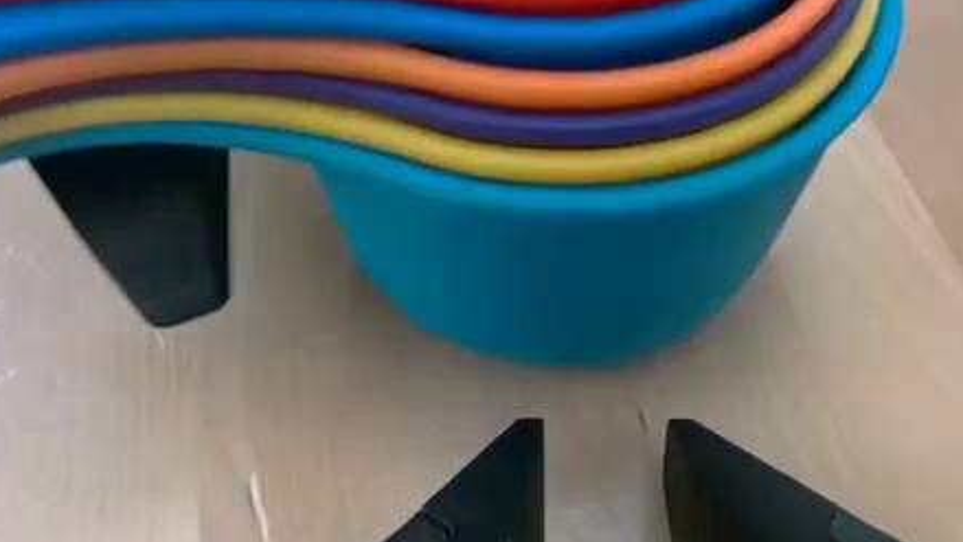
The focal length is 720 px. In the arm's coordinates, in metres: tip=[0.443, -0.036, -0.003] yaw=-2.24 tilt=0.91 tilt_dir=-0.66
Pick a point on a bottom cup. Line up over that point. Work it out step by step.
Bottom cup: at (571, 275)
Where the gripper would land: (610, 477)
Gap right in the image ≈ -0.007 m
Gap up in the image ≈ 0.011 m
Image right, in the arm's axes = (cos(yaw), sin(yaw)) = (cos(-2.24), sin(-2.24)) = (-0.620, -0.784)
Image up, in the arm's axes = (-sin(yaw), cos(yaw)) = (0.784, -0.620)
Move = gap right × image right + gap up × image up = -0.007 × (-0.620, -0.784) + 0.011 × (0.784, -0.620) = (0.013, -0.001) m
Goal = tip + move = (0.443, -0.036) + (0.013, -0.001) = (0.456, -0.037) m
Length of the move = √(0.013² + (-0.001)²) = 0.013 m
Already lined up (within 0.02 m)? 0.013 < 0.02, so yes
